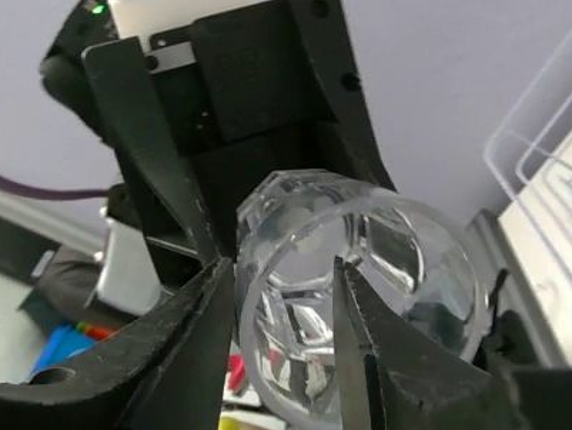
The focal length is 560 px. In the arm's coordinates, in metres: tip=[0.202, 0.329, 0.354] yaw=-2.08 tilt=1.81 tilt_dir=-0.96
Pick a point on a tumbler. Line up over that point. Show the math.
Tumbler: at (307, 317)
Going straight down, the gripper lands: right of the picture
Gap right in the picture ≈ -0.019 m
Gap up in the picture ≈ 0.016 m
Picture right, in the arm's axes = (cos(yaw), sin(yaw)) = (cos(-2.08), sin(-2.08)) = (-0.487, -0.873)
Picture up, in the arm's axes = (-sin(yaw), cos(yaw)) = (0.873, -0.487)
Move = gap right × picture right + gap up × picture up = -0.019 × (-0.487, -0.873) + 0.016 × (0.873, -0.487) = (0.023, 0.009) m
Target = tip + move = (0.202, 0.329) + (0.023, 0.009) = (0.225, 0.338) m
Length of the move = √(0.023² + 0.009²) = 0.025 m
Lined up to begin with (within 0.02 m)? 0.025 ≥ 0.02, so no
